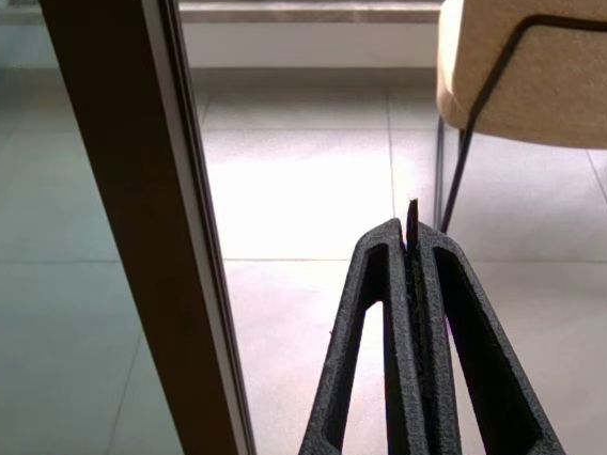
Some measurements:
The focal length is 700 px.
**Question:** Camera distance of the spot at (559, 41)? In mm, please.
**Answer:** 1242 mm

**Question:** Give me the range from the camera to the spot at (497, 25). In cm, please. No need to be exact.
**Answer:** 126 cm

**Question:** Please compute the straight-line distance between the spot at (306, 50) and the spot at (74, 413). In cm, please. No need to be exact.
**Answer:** 162 cm

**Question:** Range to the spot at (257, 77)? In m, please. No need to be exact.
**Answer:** 2.38 m

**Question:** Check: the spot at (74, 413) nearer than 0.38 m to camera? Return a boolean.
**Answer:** False

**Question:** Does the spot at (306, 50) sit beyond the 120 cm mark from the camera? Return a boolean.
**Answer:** True

